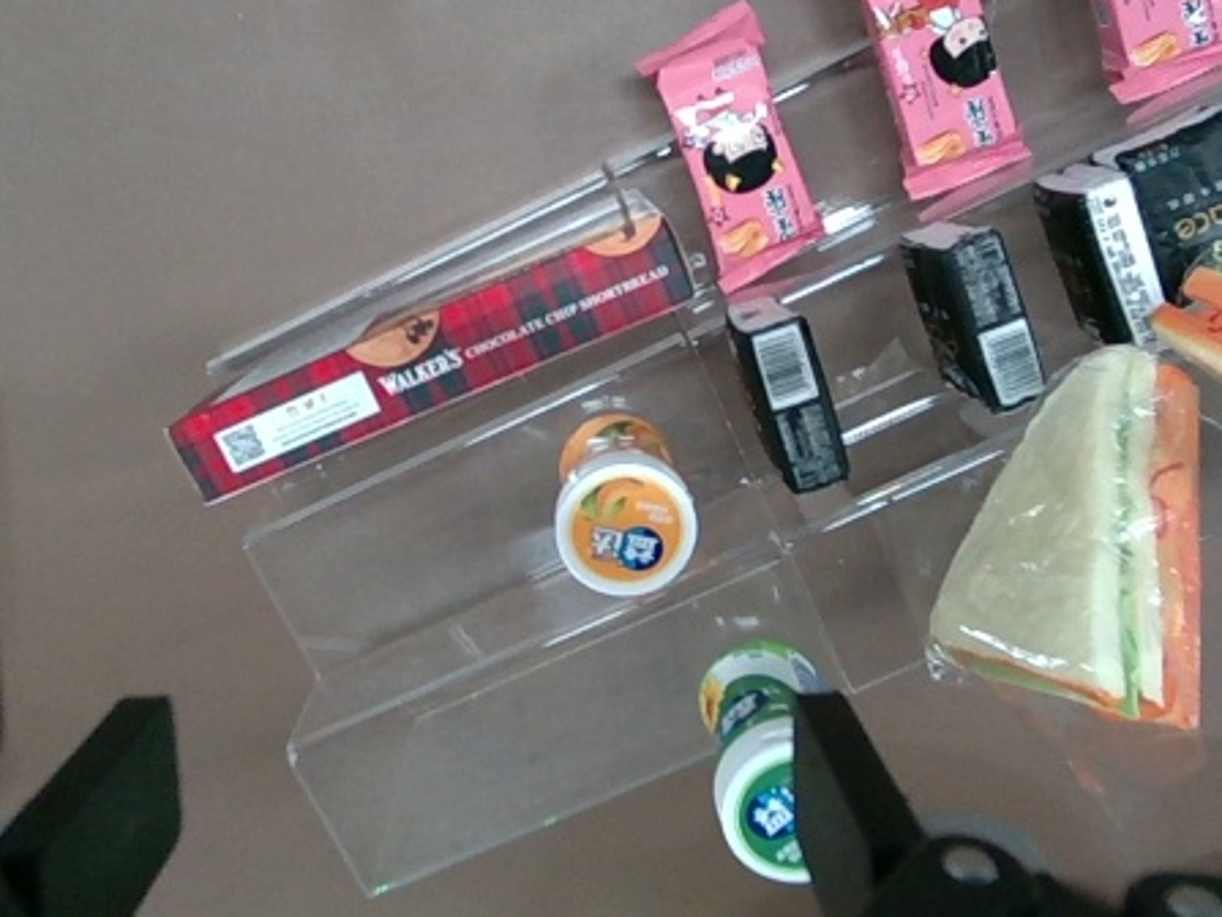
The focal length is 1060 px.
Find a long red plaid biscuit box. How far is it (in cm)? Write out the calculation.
Pixel: (265, 424)
Edges: (182, 458), (677, 250)
Size in the image = sqrt((677 - 182)^2 + (458 - 250)^2) = 537 px
True size ≈ 23.6 cm
Distance from the camera = focal length * true size / size in the image = 1060 * 23.6 / 537 = 46.6 cm
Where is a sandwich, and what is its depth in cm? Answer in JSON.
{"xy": [1073, 588], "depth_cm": 34.3}
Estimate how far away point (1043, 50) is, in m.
0.538
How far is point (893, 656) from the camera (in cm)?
58.4
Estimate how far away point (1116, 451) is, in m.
0.374
